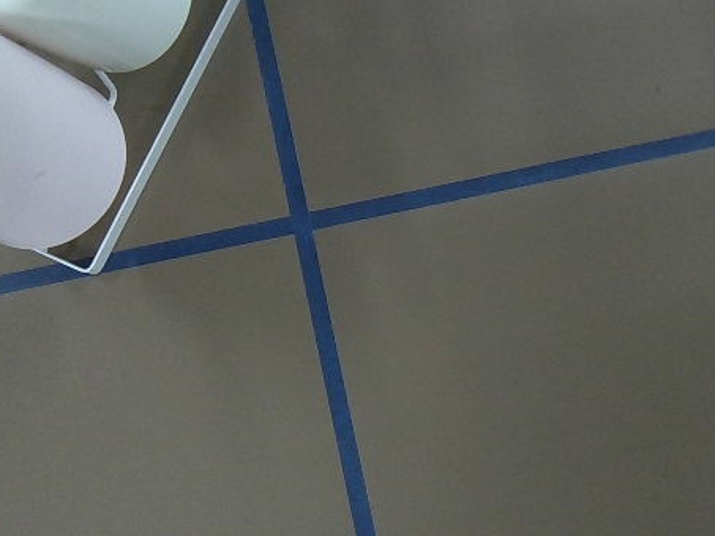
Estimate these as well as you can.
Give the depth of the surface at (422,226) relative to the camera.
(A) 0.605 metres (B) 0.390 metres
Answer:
B
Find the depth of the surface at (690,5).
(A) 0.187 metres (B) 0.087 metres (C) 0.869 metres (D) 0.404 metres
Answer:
D
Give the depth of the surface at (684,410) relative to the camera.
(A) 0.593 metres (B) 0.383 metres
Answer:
B
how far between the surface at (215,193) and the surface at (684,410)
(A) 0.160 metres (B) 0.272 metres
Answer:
B
